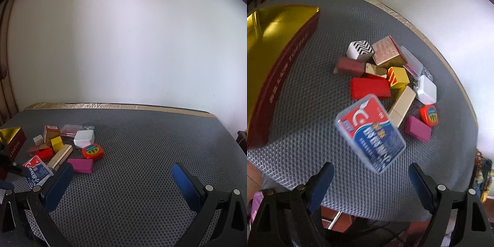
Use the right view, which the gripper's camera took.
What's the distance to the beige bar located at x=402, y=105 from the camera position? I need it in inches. 8.5in
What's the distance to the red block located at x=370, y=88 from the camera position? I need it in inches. 7.6in
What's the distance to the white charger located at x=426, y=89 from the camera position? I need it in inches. 9.3in
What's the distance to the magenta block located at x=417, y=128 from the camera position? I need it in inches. 8.9in
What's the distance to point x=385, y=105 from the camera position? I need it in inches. 8.5in
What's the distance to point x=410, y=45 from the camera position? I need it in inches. 11.0in
